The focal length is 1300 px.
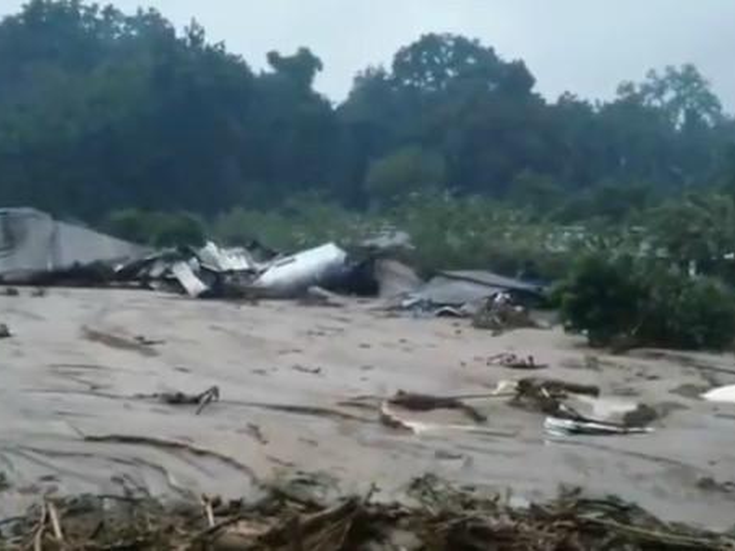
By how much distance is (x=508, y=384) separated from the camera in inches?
340

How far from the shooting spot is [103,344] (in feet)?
37.4

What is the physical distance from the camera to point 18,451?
6.05 metres

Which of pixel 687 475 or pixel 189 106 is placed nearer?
pixel 687 475

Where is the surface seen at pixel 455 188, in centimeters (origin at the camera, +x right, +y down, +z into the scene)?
(233, -231, 3447)

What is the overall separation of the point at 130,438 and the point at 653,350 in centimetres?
729

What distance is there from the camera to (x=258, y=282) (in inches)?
795

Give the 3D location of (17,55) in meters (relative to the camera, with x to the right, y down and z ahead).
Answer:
(-11.63, -7.29, 43.20)

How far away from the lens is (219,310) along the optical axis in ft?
53.5

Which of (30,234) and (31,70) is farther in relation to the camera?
(31,70)

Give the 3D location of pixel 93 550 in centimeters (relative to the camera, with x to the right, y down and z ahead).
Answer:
(-83, 84, 395)

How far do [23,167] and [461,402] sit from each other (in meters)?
26.6

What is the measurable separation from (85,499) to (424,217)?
1834 cm

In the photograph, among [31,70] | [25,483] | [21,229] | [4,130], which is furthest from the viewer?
[31,70]

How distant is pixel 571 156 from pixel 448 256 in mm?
15918

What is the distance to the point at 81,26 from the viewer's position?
45.2 meters

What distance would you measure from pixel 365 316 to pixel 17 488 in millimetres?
10715

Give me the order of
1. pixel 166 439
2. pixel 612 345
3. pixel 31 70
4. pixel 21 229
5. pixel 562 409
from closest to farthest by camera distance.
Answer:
pixel 166 439 < pixel 562 409 < pixel 612 345 < pixel 21 229 < pixel 31 70

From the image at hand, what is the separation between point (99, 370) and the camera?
9244mm

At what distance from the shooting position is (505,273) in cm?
2125

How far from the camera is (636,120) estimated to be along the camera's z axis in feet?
131

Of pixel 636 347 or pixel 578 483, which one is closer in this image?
pixel 578 483

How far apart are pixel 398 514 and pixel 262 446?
6.75 feet
